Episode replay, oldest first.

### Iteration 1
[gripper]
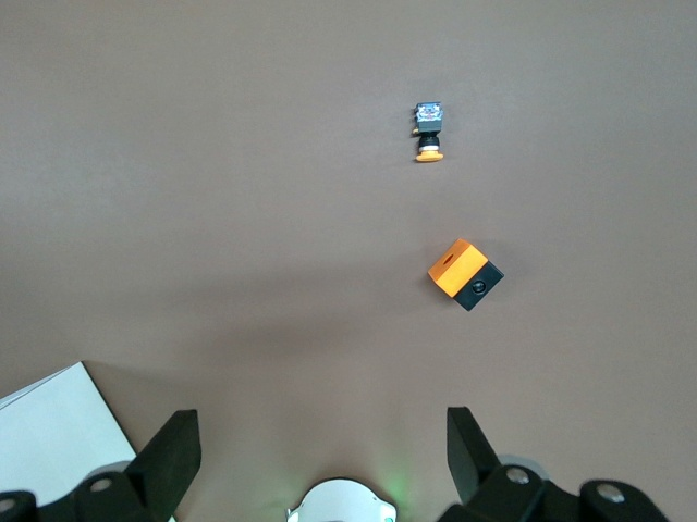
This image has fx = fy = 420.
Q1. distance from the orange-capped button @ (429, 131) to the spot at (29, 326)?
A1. 70.9 cm

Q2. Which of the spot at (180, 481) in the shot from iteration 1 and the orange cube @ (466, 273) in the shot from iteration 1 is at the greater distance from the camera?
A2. the orange cube @ (466, 273) in the shot from iteration 1


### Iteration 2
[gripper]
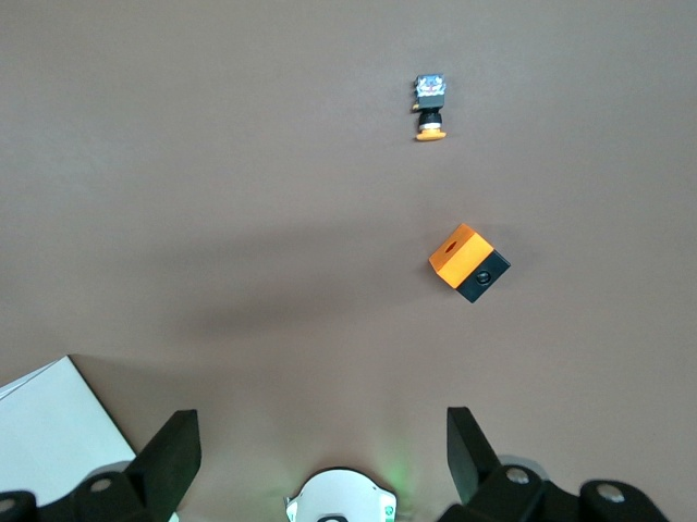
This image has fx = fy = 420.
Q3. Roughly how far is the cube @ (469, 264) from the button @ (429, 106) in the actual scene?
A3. 20.8 cm


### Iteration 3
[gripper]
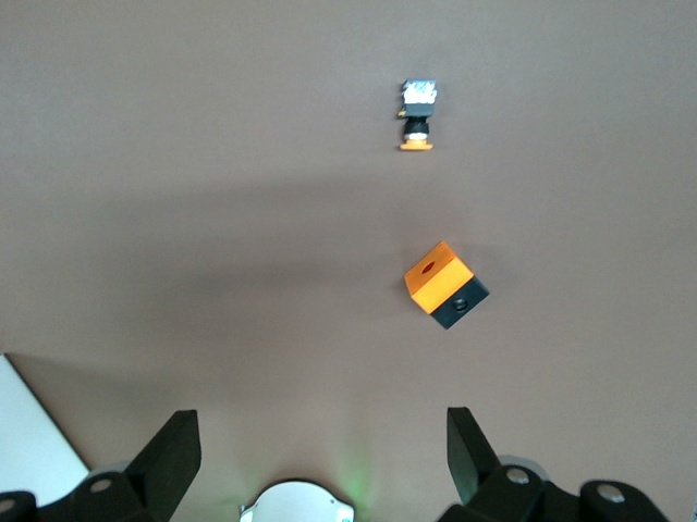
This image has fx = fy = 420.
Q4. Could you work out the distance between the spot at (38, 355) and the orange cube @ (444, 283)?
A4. 58.9 cm

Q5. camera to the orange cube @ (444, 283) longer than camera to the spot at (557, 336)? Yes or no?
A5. no

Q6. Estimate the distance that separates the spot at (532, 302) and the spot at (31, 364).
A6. 73.1 cm

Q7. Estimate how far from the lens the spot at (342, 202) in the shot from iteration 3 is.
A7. 54.1 cm

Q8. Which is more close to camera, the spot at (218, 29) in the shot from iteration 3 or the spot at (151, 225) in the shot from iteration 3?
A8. the spot at (218, 29) in the shot from iteration 3

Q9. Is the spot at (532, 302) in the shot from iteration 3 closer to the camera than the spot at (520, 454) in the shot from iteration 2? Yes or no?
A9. yes

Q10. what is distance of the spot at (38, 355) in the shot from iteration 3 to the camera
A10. 61.0 cm

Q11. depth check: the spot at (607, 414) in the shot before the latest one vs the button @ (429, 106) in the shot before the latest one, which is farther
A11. the spot at (607, 414) in the shot before the latest one

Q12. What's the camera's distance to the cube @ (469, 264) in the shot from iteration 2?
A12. 53.4 cm

